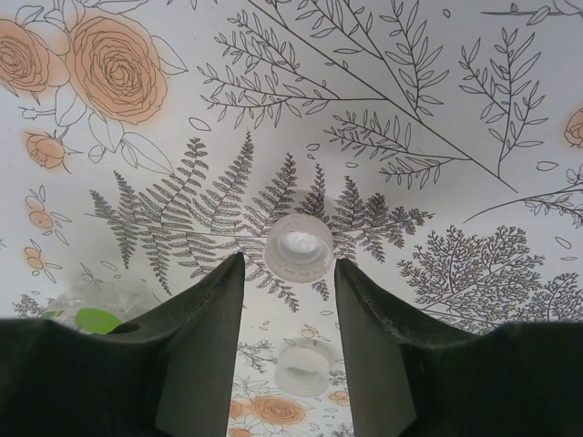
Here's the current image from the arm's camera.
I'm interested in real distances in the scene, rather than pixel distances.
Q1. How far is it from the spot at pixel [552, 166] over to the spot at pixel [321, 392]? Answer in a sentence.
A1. A straight line from the spot at pixel [552, 166] to the spot at pixel [321, 392] would be 7.2 in long.

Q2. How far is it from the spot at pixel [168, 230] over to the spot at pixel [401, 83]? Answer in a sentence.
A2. A straight line from the spot at pixel [168, 230] to the spot at pixel [401, 83] would be 4.9 in long.

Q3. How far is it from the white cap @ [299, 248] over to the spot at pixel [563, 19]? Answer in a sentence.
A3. A straight line from the white cap @ [299, 248] to the spot at pixel [563, 19] would be 4.5 in long.

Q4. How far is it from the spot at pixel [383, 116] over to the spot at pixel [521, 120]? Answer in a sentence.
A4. A straight line from the spot at pixel [383, 116] to the spot at pixel [521, 120] would be 1.9 in long.

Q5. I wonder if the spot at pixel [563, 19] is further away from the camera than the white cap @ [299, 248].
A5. no

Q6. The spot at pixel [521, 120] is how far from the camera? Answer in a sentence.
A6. In camera coordinates, the spot at pixel [521, 120] has a depth of 4.9 in.

